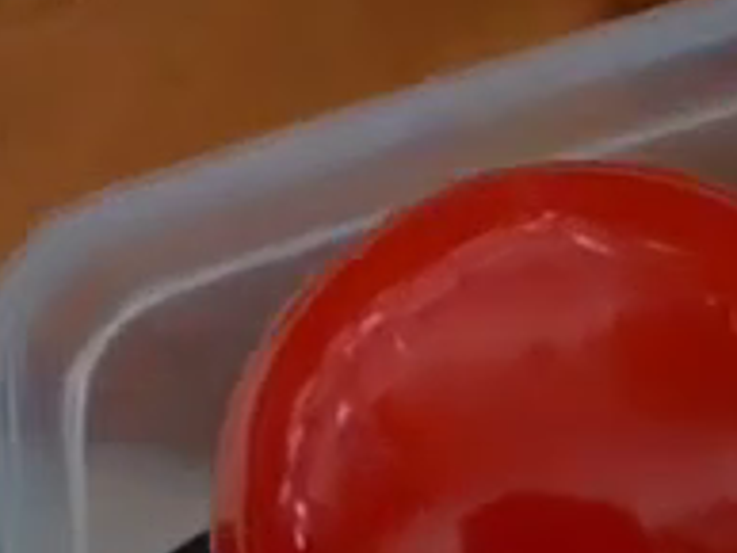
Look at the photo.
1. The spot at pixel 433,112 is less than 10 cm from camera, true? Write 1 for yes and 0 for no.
0
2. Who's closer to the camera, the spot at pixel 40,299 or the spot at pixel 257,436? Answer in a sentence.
When the spot at pixel 40,299 and the spot at pixel 257,436 are compared by distance to the camera, the closer is the spot at pixel 257,436.
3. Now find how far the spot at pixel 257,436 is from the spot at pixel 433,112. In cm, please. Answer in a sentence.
distance from the spot at pixel 433,112 to the spot at pixel 257,436 is roughly 10.9 cm
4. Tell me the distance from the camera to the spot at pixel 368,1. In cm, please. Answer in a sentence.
In this image, the depth of the spot at pixel 368,1 is roughly 25.5 cm.
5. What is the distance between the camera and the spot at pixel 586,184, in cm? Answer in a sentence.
The estimated depth of the spot at pixel 586,184 from the camera is 7.9 cm.
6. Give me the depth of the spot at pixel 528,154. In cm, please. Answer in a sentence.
Relative to the camera, the spot at pixel 528,154 sits at a depth of 18.6 cm.
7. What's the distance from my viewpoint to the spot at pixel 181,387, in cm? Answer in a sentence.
Relative to the camera, the spot at pixel 181,387 sits at a depth of 21.4 cm.
